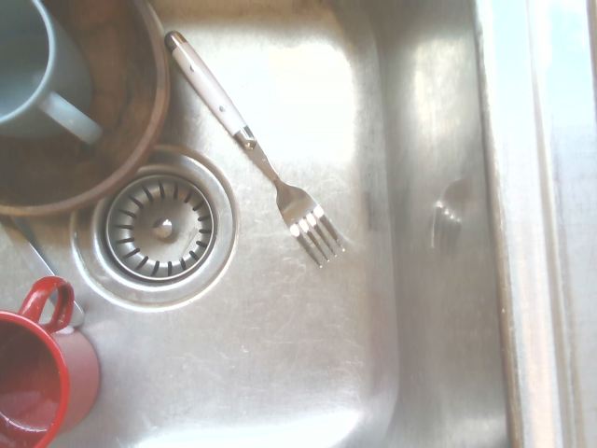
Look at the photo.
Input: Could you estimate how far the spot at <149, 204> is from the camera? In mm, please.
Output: 380 millimeters.
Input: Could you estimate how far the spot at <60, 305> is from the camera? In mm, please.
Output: 347 millimeters.
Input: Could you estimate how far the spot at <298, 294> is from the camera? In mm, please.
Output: 372 millimeters.
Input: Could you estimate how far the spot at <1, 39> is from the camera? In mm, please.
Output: 365 millimeters.
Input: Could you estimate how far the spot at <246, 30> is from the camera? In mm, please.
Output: 386 millimeters.
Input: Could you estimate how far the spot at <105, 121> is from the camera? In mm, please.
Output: 385 millimeters.
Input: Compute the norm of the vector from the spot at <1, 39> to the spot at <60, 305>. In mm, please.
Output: 174 millimeters.
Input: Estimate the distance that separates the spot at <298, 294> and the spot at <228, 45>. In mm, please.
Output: 175 millimeters.
